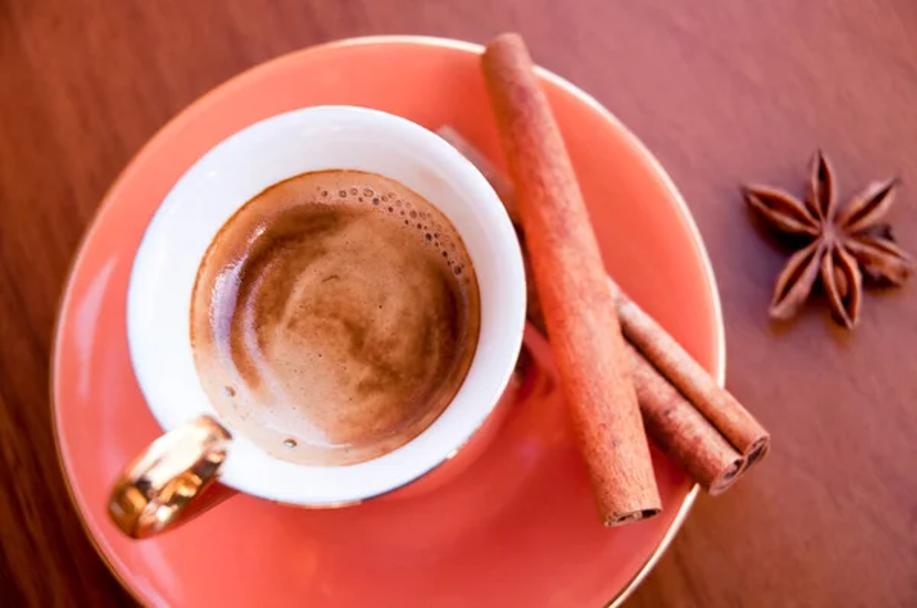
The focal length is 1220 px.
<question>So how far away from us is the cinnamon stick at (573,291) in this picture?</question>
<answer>8.0 inches</answer>
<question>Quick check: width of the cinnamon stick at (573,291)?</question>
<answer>0.4 inches</answer>
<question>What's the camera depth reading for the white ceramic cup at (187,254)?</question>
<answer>7.9 inches</answer>
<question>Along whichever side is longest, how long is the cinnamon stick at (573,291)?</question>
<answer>3.3 inches</answer>
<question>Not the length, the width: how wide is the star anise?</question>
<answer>1.2 inches</answer>
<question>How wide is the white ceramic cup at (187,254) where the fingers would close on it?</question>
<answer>2.4 inches</answer>
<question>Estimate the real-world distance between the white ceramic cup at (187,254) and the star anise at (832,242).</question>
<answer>4.9 inches</answer>
